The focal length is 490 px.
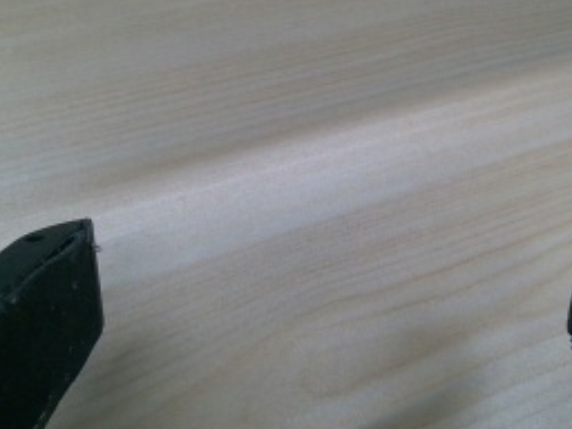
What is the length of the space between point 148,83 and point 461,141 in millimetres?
92

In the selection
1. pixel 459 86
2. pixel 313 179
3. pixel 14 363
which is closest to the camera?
pixel 14 363

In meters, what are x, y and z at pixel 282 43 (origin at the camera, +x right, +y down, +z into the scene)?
(-0.001, -0.053, 0.151)

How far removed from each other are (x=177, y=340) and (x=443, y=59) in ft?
0.390

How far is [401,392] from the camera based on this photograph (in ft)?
0.359

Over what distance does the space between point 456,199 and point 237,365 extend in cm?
7.4

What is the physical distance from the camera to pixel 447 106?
0.148 metres

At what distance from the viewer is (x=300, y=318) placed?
0.114 meters

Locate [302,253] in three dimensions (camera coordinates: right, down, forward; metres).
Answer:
(0.004, 0.010, 0.121)

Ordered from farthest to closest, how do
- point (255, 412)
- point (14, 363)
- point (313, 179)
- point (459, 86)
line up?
point (459, 86)
point (313, 179)
point (255, 412)
point (14, 363)

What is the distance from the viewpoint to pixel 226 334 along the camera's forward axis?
11.1 centimetres

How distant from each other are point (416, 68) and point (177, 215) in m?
0.089

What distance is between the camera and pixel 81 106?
0.433 feet

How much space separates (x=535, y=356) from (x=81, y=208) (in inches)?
4.58

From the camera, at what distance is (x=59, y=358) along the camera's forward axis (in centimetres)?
7.6

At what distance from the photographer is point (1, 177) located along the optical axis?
0.395ft

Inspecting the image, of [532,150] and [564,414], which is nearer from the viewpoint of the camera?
[564,414]

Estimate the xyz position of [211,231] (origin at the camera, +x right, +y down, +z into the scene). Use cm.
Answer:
(-1.9, 0.4, 12.1)

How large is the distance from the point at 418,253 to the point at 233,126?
6.1 centimetres

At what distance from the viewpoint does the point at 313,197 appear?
0.421 feet

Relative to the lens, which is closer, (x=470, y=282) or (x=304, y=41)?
(x=470, y=282)

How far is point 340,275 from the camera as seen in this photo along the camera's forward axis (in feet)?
0.393
